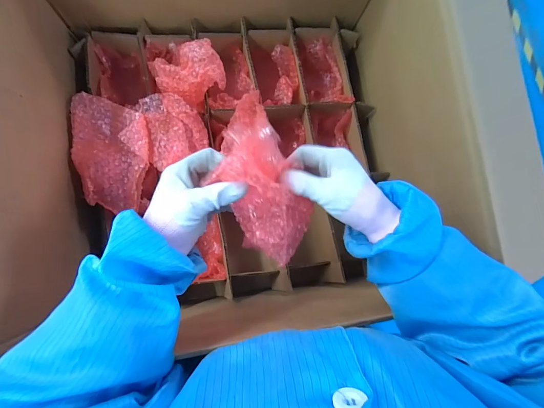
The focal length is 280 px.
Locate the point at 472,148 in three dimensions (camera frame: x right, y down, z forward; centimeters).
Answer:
(24.8, -6.8, 35.2)

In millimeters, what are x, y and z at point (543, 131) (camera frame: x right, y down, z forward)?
(1400, -371, 1468)

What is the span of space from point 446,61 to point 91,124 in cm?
53.3

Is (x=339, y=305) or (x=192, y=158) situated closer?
(x=192, y=158)

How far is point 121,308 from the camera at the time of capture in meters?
0.236

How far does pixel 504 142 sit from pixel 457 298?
452mm

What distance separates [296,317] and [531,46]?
77.01 inches

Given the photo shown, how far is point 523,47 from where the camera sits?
1484 mm

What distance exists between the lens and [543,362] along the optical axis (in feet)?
0.718

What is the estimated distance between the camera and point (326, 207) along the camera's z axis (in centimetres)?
27.1

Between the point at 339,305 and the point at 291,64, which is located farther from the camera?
the point at 291,64

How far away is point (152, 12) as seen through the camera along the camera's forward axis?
1.642 ft

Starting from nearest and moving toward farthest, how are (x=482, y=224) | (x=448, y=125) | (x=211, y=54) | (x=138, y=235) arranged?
(x=138, y=235) → (x=482, y=224) → (x=448, y=125) → (x=211, y=54)

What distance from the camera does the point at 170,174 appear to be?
26.6 cm

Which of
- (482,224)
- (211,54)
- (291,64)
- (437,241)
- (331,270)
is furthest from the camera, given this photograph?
(291,64)

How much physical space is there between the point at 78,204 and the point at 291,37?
0.481 metres

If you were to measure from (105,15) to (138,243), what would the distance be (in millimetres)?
477

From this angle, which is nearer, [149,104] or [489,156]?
[149,104]

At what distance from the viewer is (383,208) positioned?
0.868 ft

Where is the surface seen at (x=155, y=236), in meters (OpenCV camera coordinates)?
(-0.094, 0.026, 0.232)

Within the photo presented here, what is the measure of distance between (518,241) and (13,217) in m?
0.787

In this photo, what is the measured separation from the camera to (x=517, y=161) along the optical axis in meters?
0.524

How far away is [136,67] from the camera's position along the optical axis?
1.755 ft
